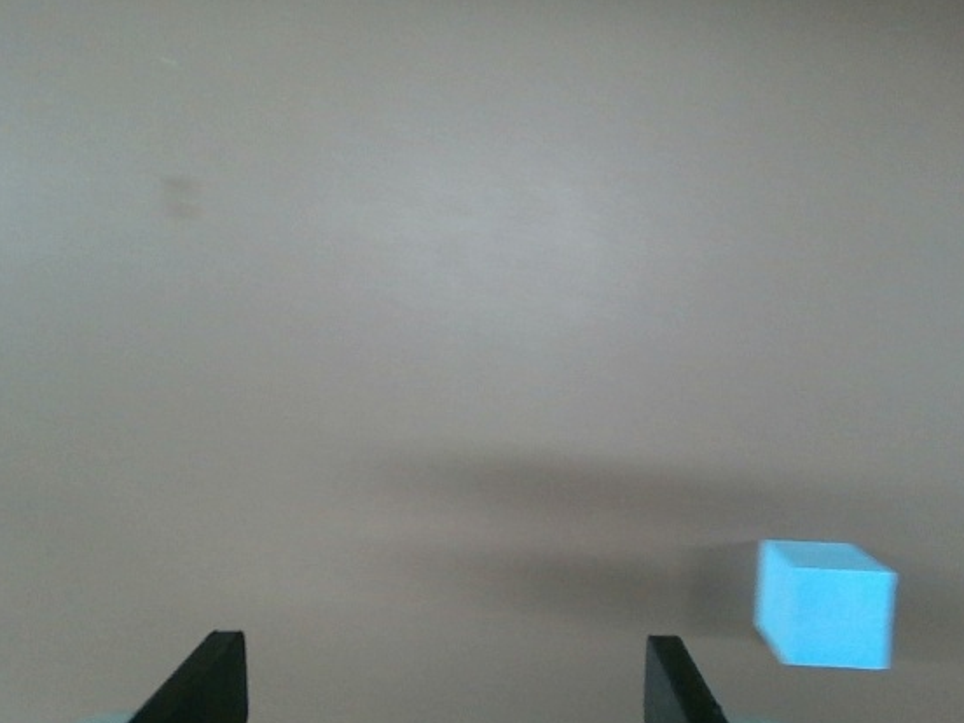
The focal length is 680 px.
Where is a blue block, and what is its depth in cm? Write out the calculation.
Position in the image: (825, 592)
Edge pixels: (757, 600), (893, 609)
Size in the image = sqrt((893 - 757)^2 + (609 - 600)^2) = 136 px
True size: about 8.2 cm
Depth = focal length * true size / size in the image = 680 * 8.2 / 136 = 41.0 cm
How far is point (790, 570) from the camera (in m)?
0.419
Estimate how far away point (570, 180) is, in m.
0.447
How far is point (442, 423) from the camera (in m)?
0.474
